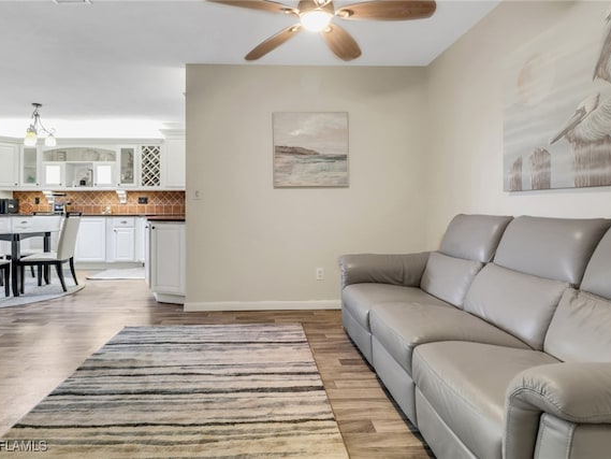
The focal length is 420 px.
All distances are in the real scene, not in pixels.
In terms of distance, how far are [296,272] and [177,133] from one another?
438 centimetres

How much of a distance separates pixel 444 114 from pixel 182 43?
97.1 inches

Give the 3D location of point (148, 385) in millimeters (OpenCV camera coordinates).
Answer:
(-913, 908, 2502)

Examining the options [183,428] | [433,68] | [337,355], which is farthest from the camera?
[433,68]

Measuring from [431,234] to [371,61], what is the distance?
185 centimetres

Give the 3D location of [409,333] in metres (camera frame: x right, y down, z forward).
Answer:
(0.49, 0.49, 2.00)

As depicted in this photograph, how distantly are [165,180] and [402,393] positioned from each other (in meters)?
6.63

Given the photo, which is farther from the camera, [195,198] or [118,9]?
[195,198]

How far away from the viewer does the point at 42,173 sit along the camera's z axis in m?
7.79

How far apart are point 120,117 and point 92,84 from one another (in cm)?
204

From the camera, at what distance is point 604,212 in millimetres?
2093

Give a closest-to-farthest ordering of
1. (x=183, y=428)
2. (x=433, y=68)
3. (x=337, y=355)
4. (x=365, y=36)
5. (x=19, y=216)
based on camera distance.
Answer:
(x=183, y=428)
(x=337, y=355)
(x=365, y=36)
(x=433, y=68)
(x=19, y=216)

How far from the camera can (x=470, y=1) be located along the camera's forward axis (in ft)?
9.83

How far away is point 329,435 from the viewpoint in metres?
1.93

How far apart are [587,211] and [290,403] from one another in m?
1.87

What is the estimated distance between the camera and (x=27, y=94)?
5400mm

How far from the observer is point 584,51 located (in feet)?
7.04

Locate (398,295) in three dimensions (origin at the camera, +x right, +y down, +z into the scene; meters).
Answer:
(0.63, 0.44, 2.86)

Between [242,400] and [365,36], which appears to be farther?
[365,36]

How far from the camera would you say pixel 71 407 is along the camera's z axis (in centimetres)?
221

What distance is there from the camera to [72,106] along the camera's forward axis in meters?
6.08

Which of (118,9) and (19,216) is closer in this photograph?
(118,9)

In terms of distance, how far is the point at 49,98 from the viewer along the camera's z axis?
560 centimetres
